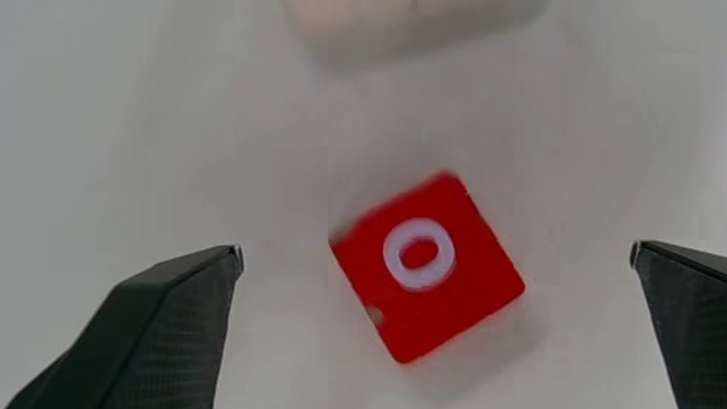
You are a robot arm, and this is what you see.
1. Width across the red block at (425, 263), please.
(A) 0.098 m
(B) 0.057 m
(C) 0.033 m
(C) 0.033 m
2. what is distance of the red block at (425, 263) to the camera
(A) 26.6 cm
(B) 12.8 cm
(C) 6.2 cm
(B) 12.8 cm
